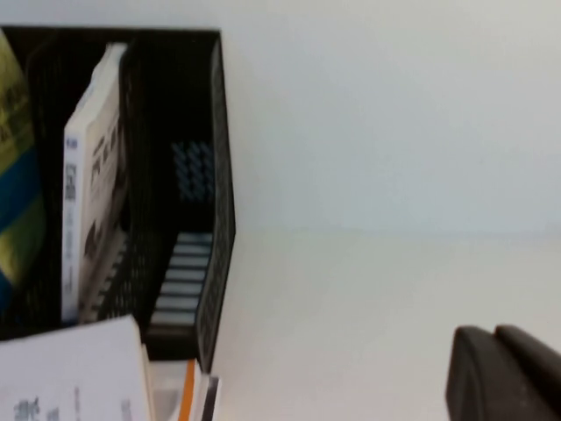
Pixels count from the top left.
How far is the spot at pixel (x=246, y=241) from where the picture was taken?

It's about 26.3 in away.

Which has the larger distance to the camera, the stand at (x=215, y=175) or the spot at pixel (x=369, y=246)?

The spot at pixel (x=369, y=246), I'd say.

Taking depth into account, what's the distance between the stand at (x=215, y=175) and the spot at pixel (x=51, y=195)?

My estimate is 7.7 in.

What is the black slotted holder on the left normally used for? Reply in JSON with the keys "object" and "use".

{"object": "black slotted holder", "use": "keeping books or papers upright and sorted"}

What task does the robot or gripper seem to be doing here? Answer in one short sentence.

It seems to be putting books into a rack or taking them out.

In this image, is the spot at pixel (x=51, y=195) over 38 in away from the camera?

no

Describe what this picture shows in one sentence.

A black slotted rack holding upright items such as a white book stands on a pale surface against a plain wall, with more book-like items in front of it and a dark gripper tip at the lower right.

